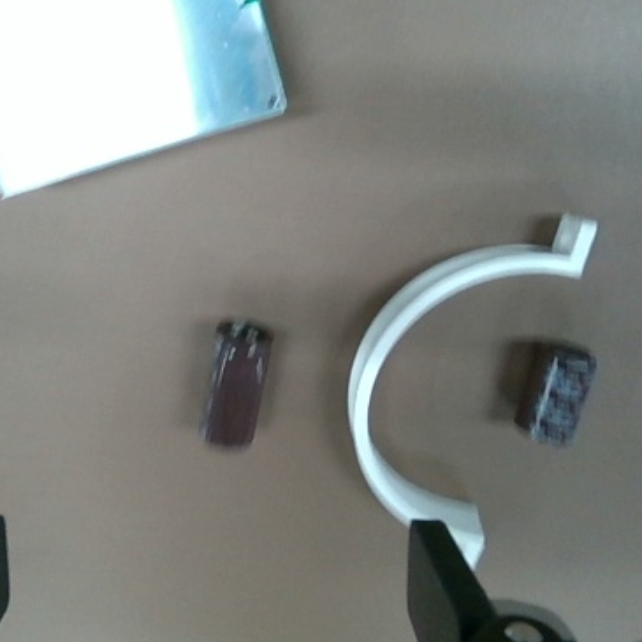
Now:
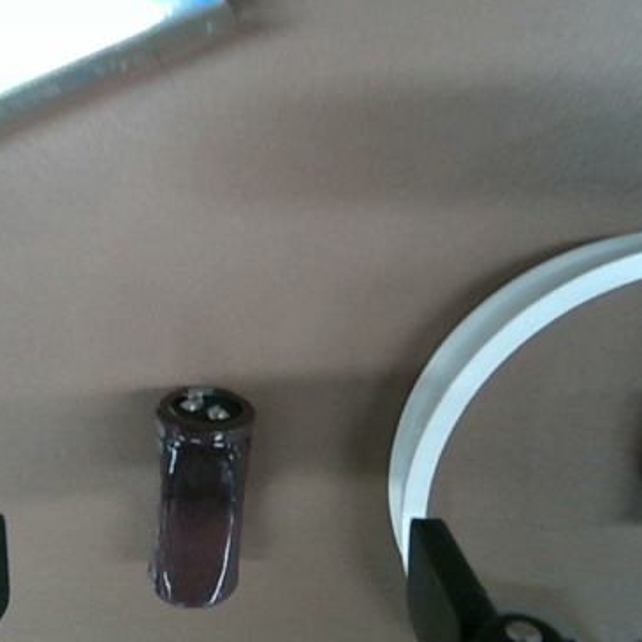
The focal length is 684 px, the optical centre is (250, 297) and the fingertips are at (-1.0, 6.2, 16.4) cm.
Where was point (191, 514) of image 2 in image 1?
[230, 397]
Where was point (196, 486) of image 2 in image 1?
[235, 380]
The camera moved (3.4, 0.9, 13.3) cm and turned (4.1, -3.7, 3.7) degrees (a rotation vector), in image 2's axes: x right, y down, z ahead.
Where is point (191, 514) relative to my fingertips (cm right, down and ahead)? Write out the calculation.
Match in image 1: (230, 397)
Lens distortion: small
Corrected for the turn = (230, 397) rotated by (-4.1, 3.7, -3.7) degrees = (282, 447)
Parallax in x = 282 - 191 = 91 px
Pixels from centre = 282 - 250 = 32 px
Depth = (focal length * move right - pixels from centre * move ahead) / parallax = (684 * 3.4 - 32 * 13.3) / 91 = (2325.6 - 425.6) / 91 = 1900 / 91 = 20.9 cm
Right of the camera = (x - centre x) * depth / focal length = (191 - 250) * 20.9 / 684 = -1.8 cm
Down from the camera = (y - centre y) * depth / focal length = (514 - 297) * 20.9 / 684 = 6.6 cm
Offset = (right, down, depth) - fingertips = (-1.8, 6.6, 20.9) - (-1.0, 6.2, 16.4) = (-0.8, 0.4, 4.5) cm
If I closed now, would that point be between the fingertips? no
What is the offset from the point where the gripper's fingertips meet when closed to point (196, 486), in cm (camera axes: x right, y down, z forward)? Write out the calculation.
Match in image 1: (235, 380)
Lens distortion: small
Corrected for the turn = (235, 380) rotated by (-4.1, 3.7, -3.7) degrees = (286, 430)
Parallax in x = 286 - 196 = 90 px
Pixels from centre = 286 - 250 = 36 px
Depth = (focal length * move right - pixels from centre * move ahead) / parallax = (684 * 3.4 - 36 * 13.3) / 90 = (2325.6 - 478.8) / 90 = 1846.8 / 90 = 20.5 cm
Right of the camera = (x - centre x) * depth / focal length = (196 - 250) * 20.5 / 684 = -1.6 cm
Down from the camera = (y - centre y) * depth / focal length = (486 - 297) * 20.5 / 684 = 5.7 cm
Offset = (right, down, depth) - fingertips = (-1.6, 5.7, 20.5) - (-1.0, 6.2, 16.4) = (-0.6, -0.5, 4.1) cm
If I closed now, would that point be between the fingertips? no
